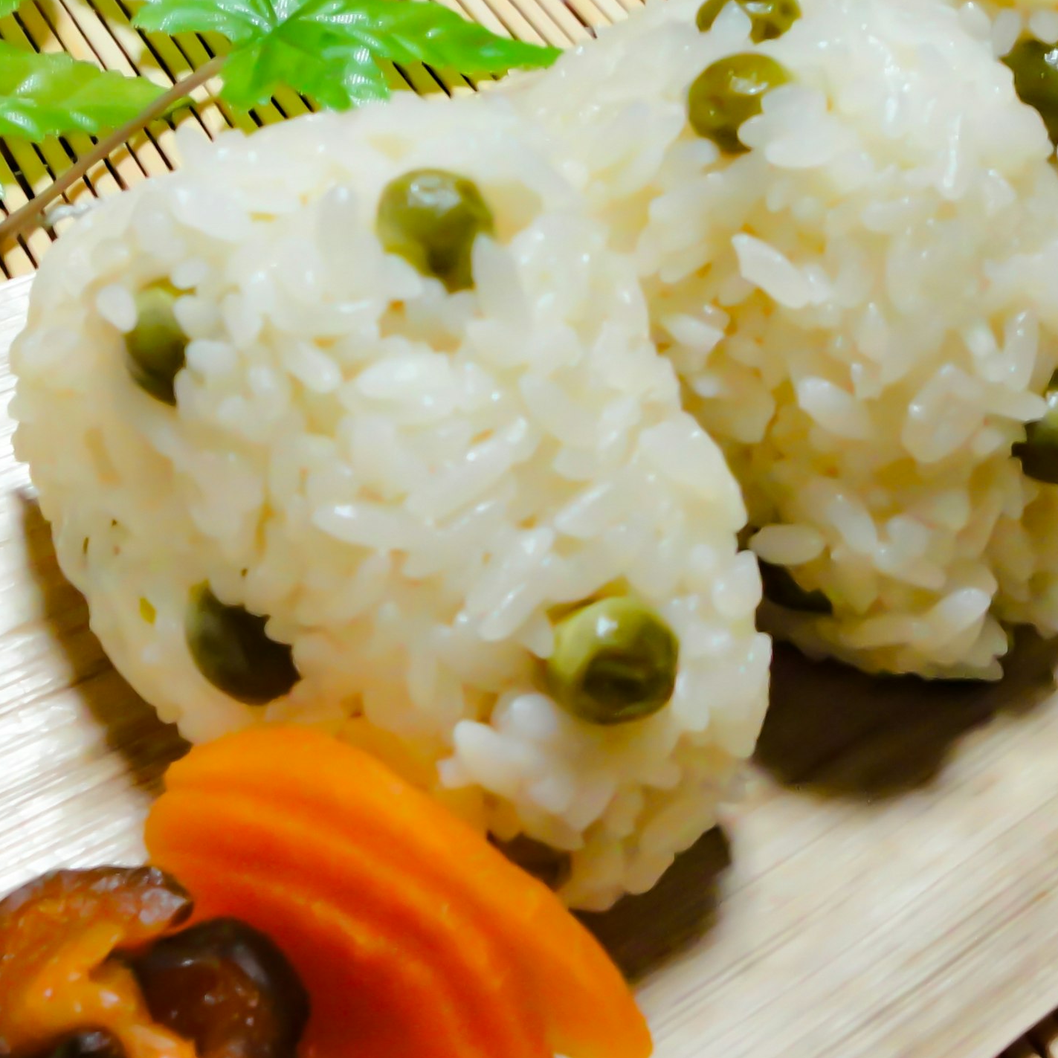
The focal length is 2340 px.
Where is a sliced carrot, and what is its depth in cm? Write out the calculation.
Position in the image: (446, 871)
Edge pixels: (246, 728), (646, 1030)
Apparent size = √((646 − 246)² + (1030 − 728)²) = 501 px
Real size ≈ 3.4 cm
Distance = focal length × real size / apparent size = 2340 × 3.4 / 501 = 15.9 cm
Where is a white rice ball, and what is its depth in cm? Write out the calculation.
Position in the image: (398, 476)
Edge pixels: (106, 203), (723, 791)
Apparent size = √((723 − 106)² + (791 − 203)²) = 852 px
Real size ≈ 5.9 cm
Distance = focal length × real size / apparent size = 2340 × 5.9 / 852 = 16.2 cm
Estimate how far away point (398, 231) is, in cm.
16.4
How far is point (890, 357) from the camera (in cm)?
17.2
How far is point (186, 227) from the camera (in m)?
0.165
